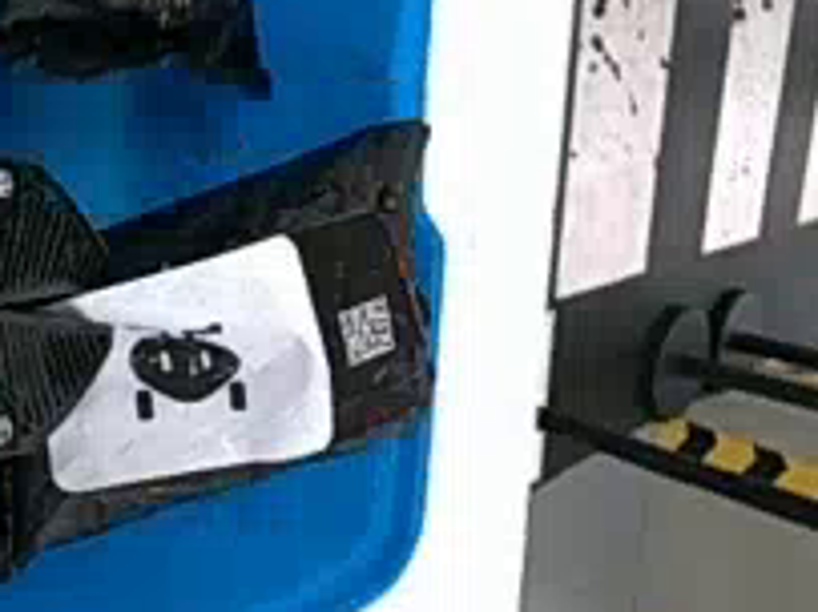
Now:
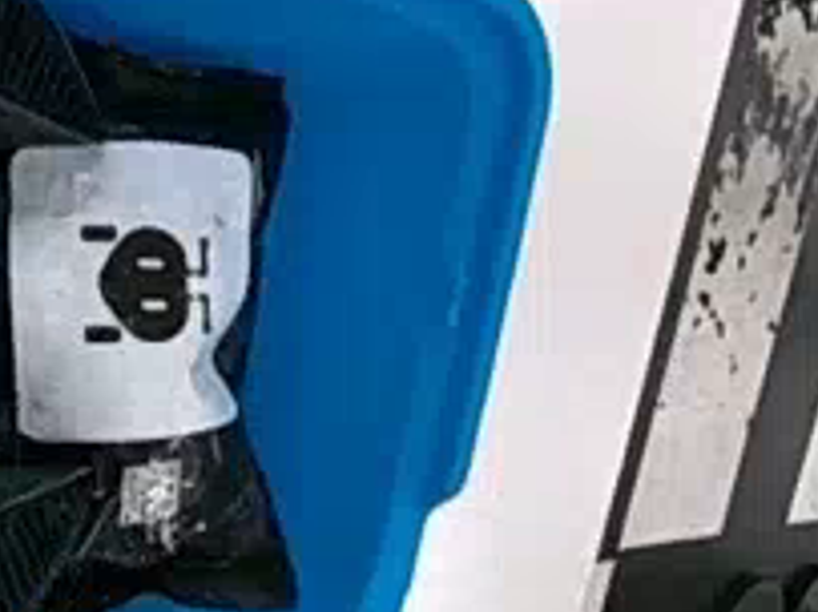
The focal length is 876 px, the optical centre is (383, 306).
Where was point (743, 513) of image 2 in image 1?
[662, 248]
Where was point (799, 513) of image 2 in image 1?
[712, 241]
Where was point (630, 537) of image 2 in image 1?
[565, 286]
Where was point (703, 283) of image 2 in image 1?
[593, 27]
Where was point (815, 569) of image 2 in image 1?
[734, 292]
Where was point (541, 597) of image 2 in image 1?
[528, 165]
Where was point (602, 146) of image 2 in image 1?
out of view
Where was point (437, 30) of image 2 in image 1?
out of view
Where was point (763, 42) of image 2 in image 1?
out of view
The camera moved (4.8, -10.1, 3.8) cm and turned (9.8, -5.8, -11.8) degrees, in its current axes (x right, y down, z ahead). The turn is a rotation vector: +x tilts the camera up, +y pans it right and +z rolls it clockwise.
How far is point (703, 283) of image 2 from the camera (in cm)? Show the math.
In image 1: (593, 27)
Lens distortion: small
Without the rotation = (593, 27) rotated by (-9.8, 5.8, 11.8) degrees = (718, 235)
Shift in y = 235 - 283 = -48 px
Pixels from centre = 235 - 306 = -71 px
Depth = (focal length * move down - pixels from centre * move ahead) / shift = (876 * (-10.1) - (-71) * 3.8) / (-48) = (-8847.6 - (-269.8)) / (-48) = -8577.8 / (-48) = 178.7 cm
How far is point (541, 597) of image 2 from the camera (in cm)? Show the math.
In image 1: (528, 165)
Lens distortion: small
Without the rotation = (528, 165) rotated by (-9.8, 5.8, 11.8) degrees = (630, 356)
Shift in y = 356 - 597 = -241 px
Pixels from centre = 356 - 306 = 50 px
Depth = (focal length * move down - pixels from centre * move ahead) / shift = (876 * (-10.1) - 50 * 3.8) / (-241) = (-8847.6 - 190) / (-241) = -9037.6 / (-241) = 37.5 cm
